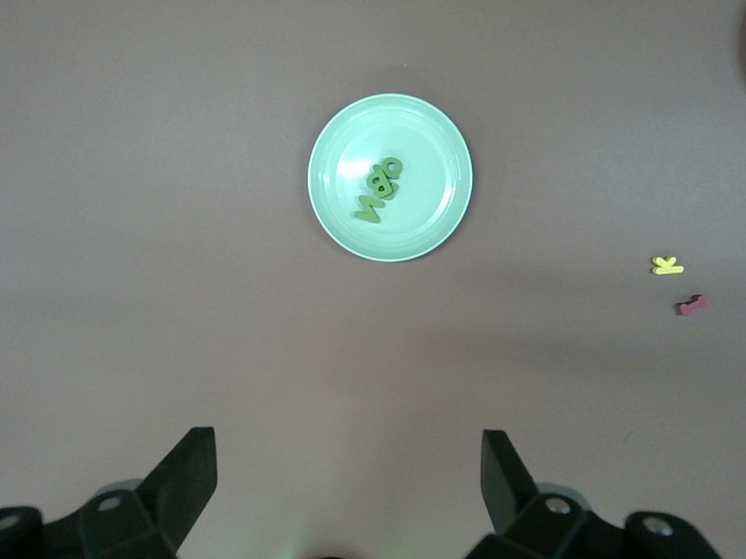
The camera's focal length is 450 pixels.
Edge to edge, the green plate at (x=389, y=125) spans 199 millimeters.
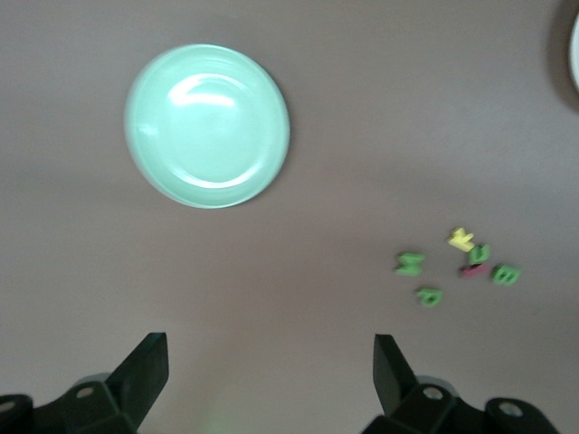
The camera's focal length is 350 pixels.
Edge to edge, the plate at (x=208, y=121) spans 206 millimeters.
